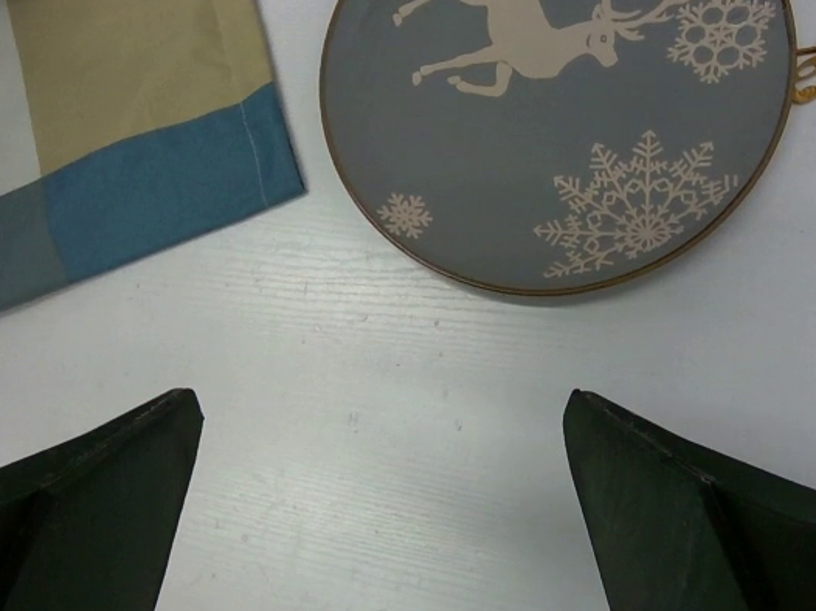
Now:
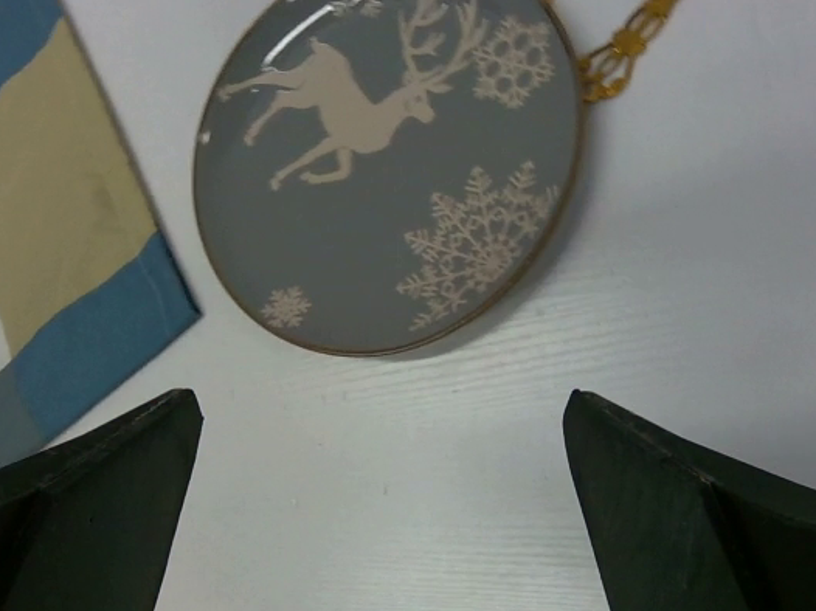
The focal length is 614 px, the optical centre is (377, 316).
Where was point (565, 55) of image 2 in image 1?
[785, 43]
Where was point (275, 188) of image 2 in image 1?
[416, 82]
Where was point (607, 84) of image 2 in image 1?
[799, 88]
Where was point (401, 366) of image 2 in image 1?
[509, 309]
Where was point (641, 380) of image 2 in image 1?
[750, 382]
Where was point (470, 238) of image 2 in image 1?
[626, 200]
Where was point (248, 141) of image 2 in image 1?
[397, 20]
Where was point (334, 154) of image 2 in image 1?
[492, 66]
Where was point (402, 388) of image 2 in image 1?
[505, 331]
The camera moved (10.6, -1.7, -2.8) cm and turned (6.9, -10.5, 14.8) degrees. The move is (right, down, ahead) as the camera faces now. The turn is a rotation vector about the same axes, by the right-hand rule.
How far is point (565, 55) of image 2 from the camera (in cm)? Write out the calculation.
In image 1: (785, 43)
Lens distortion: small
With the camera's turn undone = (785, 43) rotated by (-6.9, 10.5, -14.8) degrees = (852, -19)
Parallax in x = 852 - 565 = 287 px
Pixels from centre = 852 - 377 = 475 px
Depth = (focal length * move right - pixels from centre * move ahead) / parallax = (614 * 10.6 - 475 * (-2.8)) / 287 = (6508.4 - (-1330)) / 287 = 7838.4 / 287 = 27.3 cm
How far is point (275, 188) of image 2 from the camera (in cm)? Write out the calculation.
In image 1: (416, 82)
Lens distortion: small
With the camera's turn undone = (416, 82) rotated by (-6.9, 10.5, -14.8) degrees = (475, 143)
Parallax in x = 475 - 275 = 200 px
Pixels from centre = 475 - 377 = 98 px
Depth = (focal length * move right - pixels from centre * move ahead) / parallax = (614 * 10.6 - 98 * (-2.8)) / 200 = (6508.4 - (-274.4)) / 200 = 6782.8 / 200 = 33.9 cm
